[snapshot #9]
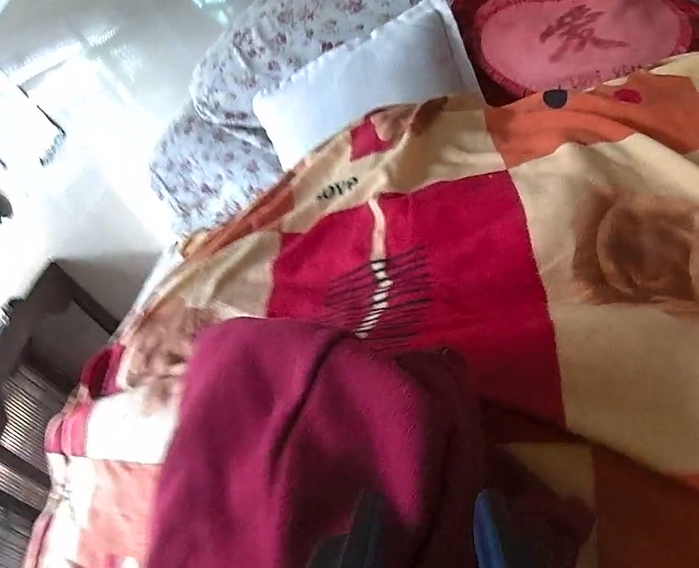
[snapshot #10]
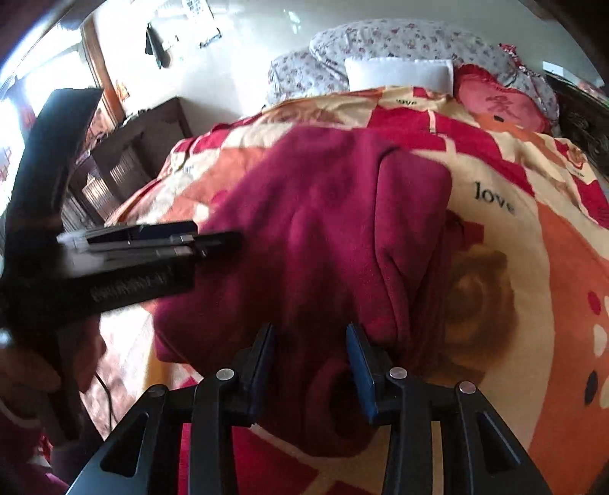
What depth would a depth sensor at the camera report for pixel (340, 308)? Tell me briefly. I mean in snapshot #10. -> Its depth is about 12.3 cm.
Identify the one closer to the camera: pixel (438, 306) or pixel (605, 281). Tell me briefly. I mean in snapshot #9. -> Should be pixel (605, 281).
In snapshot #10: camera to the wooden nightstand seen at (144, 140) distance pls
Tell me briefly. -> Estimated at 158.4 cm.
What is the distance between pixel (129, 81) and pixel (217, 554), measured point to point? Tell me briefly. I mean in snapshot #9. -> Somewhere around 140.9 cm.
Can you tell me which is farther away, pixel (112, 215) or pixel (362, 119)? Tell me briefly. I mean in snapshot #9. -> Pixel (112, 215), by depth.
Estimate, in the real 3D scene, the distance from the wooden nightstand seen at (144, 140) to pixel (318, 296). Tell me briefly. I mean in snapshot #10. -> Approximately 246.6 cm.
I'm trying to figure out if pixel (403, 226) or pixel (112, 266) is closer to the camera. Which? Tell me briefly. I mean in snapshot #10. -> I'd say pixel (112, 266).
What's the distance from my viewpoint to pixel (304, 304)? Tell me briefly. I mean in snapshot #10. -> It's about 12.7 cm away.
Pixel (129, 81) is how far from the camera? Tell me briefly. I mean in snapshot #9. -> It's 114.1 cm away.
